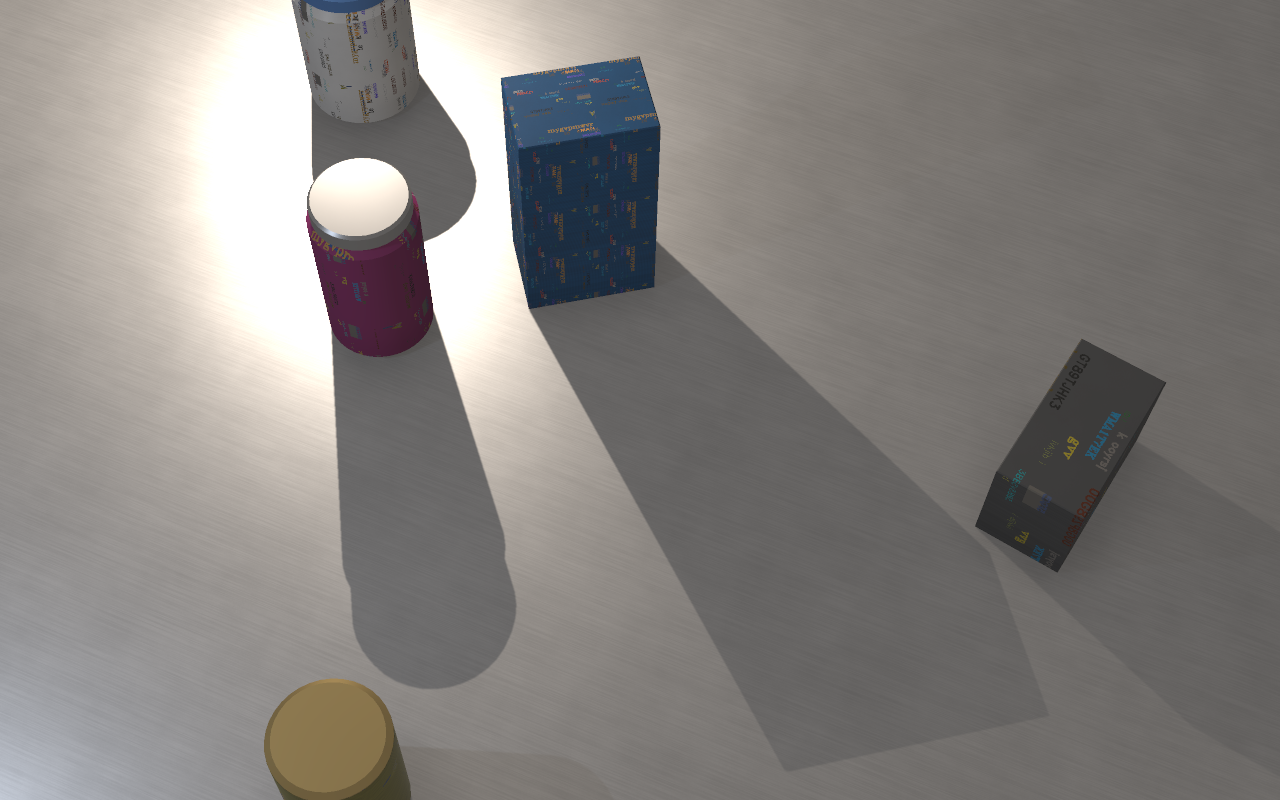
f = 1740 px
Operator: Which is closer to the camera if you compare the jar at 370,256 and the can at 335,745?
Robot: can
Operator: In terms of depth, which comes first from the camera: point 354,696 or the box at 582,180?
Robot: point 354,696
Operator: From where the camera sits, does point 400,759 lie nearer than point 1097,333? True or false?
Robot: true
